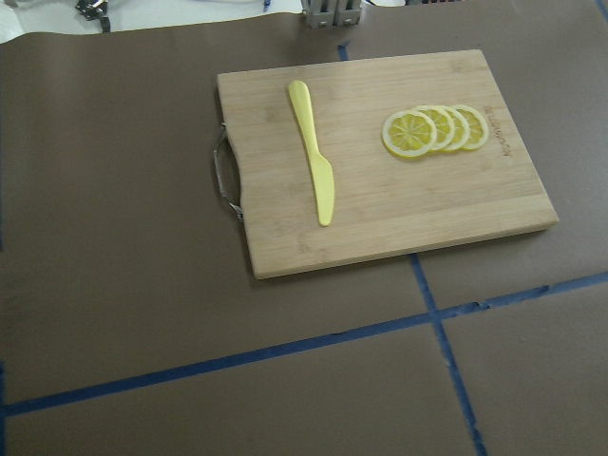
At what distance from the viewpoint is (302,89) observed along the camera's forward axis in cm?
49.7

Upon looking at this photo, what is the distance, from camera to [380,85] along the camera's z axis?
51.8 cm

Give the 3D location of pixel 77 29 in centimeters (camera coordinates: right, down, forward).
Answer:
(-33.7, -29.8, 65.4)

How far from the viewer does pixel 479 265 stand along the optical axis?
1.527ft

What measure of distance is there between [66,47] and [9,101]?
0.298 feet

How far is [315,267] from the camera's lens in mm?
435

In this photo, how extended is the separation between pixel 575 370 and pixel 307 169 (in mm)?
335

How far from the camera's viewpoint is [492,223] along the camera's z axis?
1.534 ft

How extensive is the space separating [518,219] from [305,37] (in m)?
0.334

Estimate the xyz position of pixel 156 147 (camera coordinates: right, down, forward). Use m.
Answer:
(-0.160, -0.090, 0.478)

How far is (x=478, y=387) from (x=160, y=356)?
0.980 feet

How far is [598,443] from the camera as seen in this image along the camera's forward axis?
1.350 feet

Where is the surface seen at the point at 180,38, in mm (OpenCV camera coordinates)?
(-149, -233, 535)

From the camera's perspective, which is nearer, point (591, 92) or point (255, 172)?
point (255, 172)

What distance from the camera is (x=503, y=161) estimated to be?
498mm

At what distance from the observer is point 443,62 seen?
541 millimetres

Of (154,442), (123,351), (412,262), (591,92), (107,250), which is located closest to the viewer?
(154,442)

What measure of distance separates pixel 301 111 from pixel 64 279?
29.4 cm

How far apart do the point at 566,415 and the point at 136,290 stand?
42.6 centimetres

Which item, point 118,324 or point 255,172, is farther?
point 255,172

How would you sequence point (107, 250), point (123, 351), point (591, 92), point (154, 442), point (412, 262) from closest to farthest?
point (154, 442) → point (123, 351) → point (107, 250) → point (412, 262) → point (591, 92)

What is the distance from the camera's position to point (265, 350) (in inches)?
16.25
